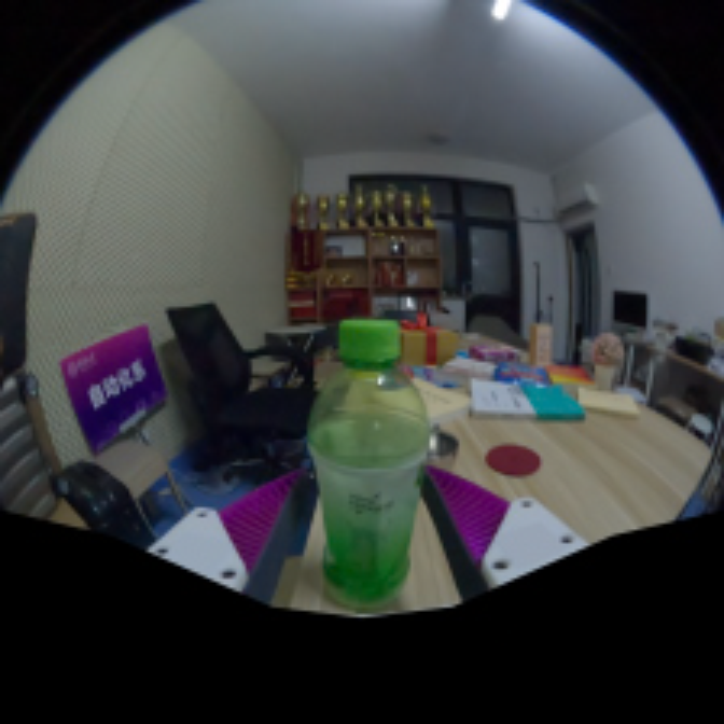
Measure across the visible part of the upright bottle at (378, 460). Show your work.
Physical size ~ 5.3 cm
Opposite edges: (315, 460), (425, 460)
Size in the image = 425 - 315 = 110 px
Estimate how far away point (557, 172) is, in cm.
253.9
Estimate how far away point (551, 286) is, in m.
3.17
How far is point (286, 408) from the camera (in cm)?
127.1
